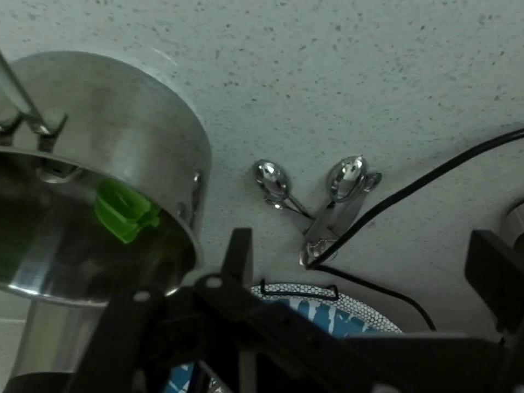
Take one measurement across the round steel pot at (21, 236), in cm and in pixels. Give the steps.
Physical span ≈ 18.2 cm
Edges: (55, 302), (81, 52)
Span in the image = √((81 − 55)² + (302 − 52)²) = 251 px
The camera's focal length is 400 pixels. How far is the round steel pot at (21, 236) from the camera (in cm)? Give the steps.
Distance from the camera = focal length × physical span / span in the image = 400 × 18.2 / 251 = 29.0 cm
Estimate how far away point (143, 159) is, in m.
0.22
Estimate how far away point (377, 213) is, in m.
0.36
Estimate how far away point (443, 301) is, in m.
0.54
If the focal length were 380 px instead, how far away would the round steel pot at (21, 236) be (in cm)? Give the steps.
Distance from the camera = focal length × physical span / span in the image = 380 × 18.2 / 251 = 27.6 cm
